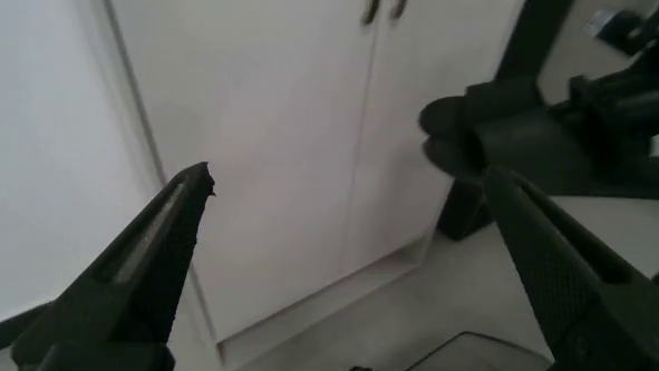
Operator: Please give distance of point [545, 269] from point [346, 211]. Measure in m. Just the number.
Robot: 0.352
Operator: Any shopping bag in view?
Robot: No
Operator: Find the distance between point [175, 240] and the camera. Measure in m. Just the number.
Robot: 0.098
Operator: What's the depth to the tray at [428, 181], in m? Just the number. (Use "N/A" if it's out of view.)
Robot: N/A
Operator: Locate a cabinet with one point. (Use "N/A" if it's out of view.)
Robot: [298, 128]
